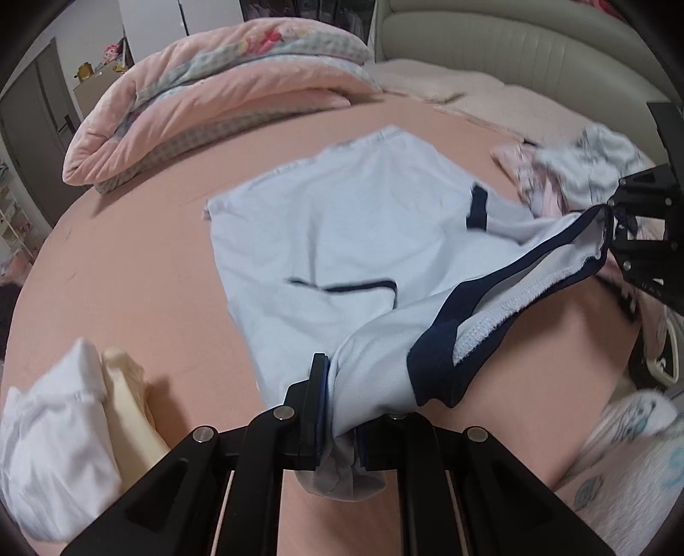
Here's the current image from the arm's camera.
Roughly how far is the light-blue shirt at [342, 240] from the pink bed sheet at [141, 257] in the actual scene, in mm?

Around 323 millimeters.

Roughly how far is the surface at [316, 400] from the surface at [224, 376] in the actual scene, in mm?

Around 157 millimeters.

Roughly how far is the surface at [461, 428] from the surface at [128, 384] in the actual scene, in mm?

Around 253 millimeters.

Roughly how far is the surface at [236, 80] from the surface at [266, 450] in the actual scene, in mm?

Around 708 millimeters.

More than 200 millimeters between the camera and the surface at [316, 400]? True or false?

false

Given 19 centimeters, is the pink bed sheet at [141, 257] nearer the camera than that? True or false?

false

